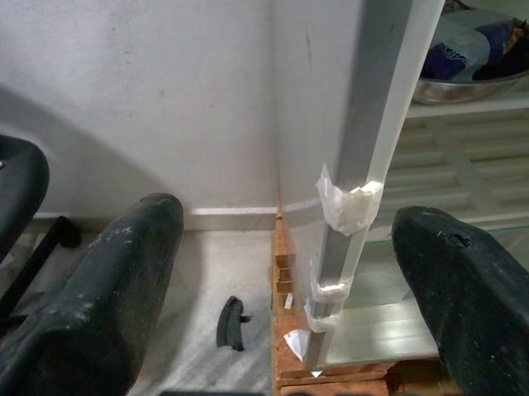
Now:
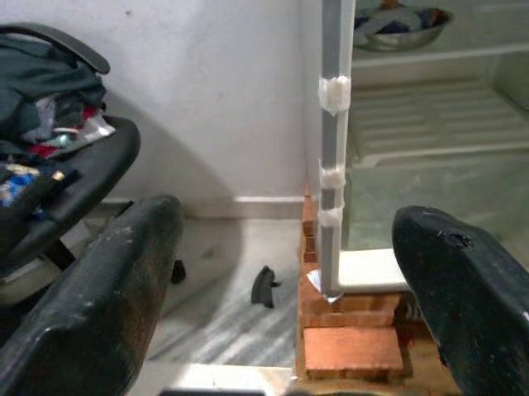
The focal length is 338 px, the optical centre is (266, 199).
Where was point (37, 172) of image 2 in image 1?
out of view
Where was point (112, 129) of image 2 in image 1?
[1, 162]
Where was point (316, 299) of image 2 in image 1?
[297, 370]
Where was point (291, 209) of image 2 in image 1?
[259, 220]
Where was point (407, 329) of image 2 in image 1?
[396, 372]
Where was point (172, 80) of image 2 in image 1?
[90, 74]
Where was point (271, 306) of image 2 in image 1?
[240, 348]
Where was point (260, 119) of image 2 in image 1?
[218, 124]
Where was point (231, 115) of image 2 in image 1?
[178, 120]
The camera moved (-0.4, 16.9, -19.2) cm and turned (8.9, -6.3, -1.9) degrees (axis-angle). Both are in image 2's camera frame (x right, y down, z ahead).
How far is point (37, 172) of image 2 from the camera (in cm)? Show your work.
Match in image 1: out of view, so can't triangulate
Estimated depth: about 60.0 cm
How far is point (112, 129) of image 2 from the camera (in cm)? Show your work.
Match in image 1: (1, 162)
Lens distortion: small
With the camera's turn undone = (1, 162) rotated by (-8.9, 6.3, 1.9) degrees = (58, 208)
Parallax in y = 208 - 129 = 79 px
Pixels from centre = 208 - 199 = 9 px
Depth = (focal length * move down - pixels from centre * move ahead) / parallax = (338 * 16.9 - 9 * (-19.2)) / 79 = (5712.2 - (-172.8)) / 79 = 5885 / 79 = 74.5 cm
